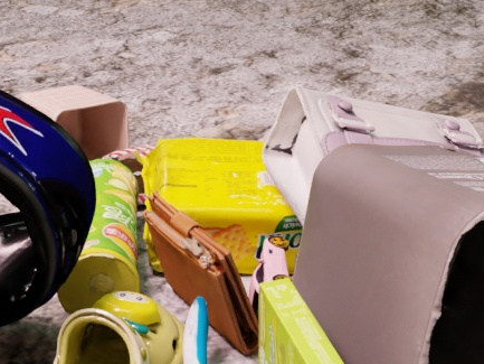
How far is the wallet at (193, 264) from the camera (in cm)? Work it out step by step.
Edges: (148, 193), (255, 354)
True span parallel to the image plane ≈ 16.1 cm
Span in pixels = √((255 - 148)² + (354 - 193)²) = 193 px
Focal length ≈ 1030 px
Distance = focal length · true span / span in pixels = 1030 · 16.1 / 193 = 85.9 cm
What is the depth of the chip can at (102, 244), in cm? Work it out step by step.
Edges: (111, 157), (72, 312)
True span parallel to the image plane ≈ 14.8 cm
Span in pixels = √((111 - 72)² + (312 - 157)²) = 160 px
Distance = focal length · true span / span in pixels = 1030 · 14.8 / 160 = 95.3 cm
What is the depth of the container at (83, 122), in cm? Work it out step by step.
Edges: (19, 95), (128, 145)
True span parallel to the image plane ≈ 13.7 cm
Span in pixels = √((128 - 19)² + (145 - 95)²) = 120 px
Distance = focal length · true span / span in pixels = 1030 · 13.7 / 120 = 117.6 cm
